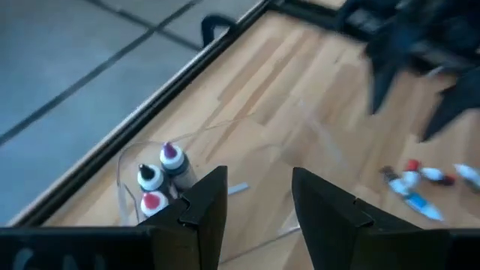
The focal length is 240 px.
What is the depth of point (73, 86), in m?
1.755
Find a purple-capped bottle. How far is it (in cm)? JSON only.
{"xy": [174, 158], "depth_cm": 30.2}
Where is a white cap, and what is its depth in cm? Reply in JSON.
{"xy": [154, 202], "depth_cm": 26.6}
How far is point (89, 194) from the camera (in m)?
0.382
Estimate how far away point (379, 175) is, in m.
0.389
